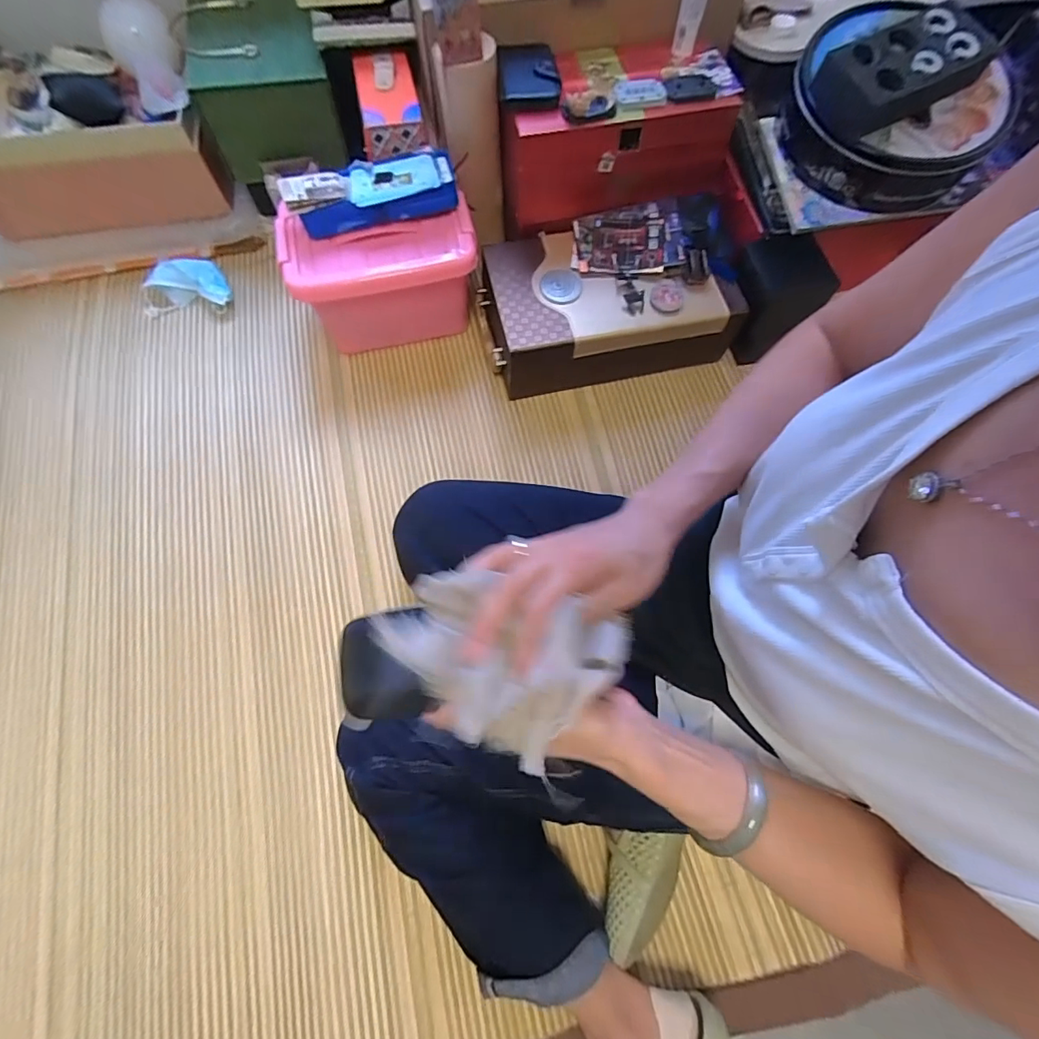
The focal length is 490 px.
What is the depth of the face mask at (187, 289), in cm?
78.0
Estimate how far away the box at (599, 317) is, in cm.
73.2
